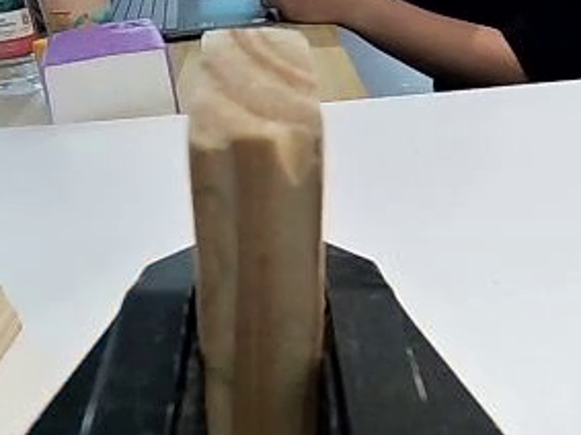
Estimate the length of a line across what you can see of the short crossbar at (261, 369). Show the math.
Physical size ≈ 1.2 cm
Edge pixels: (206, 371), (316, 369)
Size in the image = √((316 - 206)² + (371 - 369)²) = 110 px
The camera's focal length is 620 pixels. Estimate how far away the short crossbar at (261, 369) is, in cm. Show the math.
Distance = focal length × physical size / size in the image = 620 × 1.2 / 110 = 6.8 cm
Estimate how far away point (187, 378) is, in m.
0.065
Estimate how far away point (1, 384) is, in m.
0.250
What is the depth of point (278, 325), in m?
0.065
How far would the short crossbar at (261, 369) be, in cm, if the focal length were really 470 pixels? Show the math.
Distance = focal length × physical size / size in the image = 470 × 1.2 / 110 = 5.1 cm
